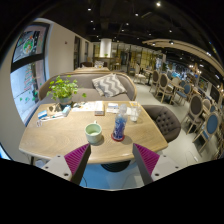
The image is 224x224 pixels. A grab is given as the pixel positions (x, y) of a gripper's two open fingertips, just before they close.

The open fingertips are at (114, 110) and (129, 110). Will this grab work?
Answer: Yes

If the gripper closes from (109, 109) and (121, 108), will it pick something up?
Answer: No

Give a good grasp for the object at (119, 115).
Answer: [[114, 111], [130, 111]]

